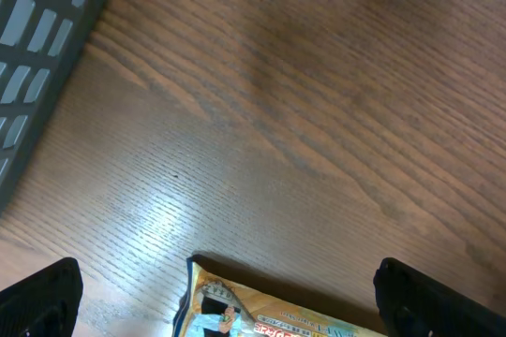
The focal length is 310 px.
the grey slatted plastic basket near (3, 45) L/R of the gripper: Left
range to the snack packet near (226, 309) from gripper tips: 0.167 metres
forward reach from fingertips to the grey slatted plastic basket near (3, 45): 0.096 metres
